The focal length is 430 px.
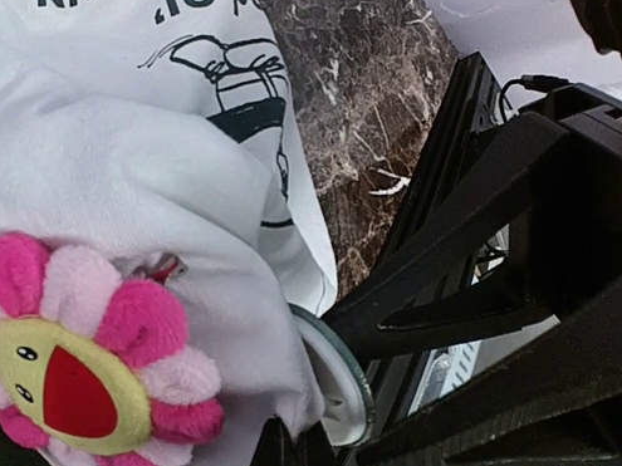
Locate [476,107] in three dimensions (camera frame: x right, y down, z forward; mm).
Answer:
(197, -145, 468)

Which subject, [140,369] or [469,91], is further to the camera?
[469,91]

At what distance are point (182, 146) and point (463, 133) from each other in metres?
0.399

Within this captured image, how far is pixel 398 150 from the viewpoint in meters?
0.348

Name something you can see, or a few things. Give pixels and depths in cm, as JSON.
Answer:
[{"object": "brooch", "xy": [79, 364], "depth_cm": 7.8}]

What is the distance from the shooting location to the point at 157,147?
0.086 metres

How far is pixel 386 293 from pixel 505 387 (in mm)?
40

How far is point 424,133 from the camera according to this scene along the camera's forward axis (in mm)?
384

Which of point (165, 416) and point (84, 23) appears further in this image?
point (84, 23)

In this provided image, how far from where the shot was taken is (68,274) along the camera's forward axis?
7.5cm

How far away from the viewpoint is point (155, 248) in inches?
3.22

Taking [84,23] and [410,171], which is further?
[410,171]

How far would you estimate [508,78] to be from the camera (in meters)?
0.571

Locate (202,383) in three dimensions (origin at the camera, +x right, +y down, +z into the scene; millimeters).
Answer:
(-21, 30, 81)

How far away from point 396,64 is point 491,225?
12.74 inches

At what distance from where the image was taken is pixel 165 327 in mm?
78

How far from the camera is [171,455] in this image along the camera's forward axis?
0.088 metres

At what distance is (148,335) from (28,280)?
0.092 feet
